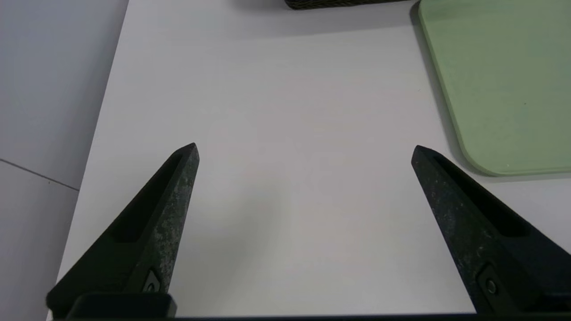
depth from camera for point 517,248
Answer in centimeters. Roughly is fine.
7 cm
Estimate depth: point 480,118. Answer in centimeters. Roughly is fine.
31 cm
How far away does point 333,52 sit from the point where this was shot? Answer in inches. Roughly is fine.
15 in
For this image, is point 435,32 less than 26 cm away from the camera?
no
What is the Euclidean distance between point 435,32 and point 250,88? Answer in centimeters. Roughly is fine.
25 cm
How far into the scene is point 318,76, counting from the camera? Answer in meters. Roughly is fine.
0.36 m
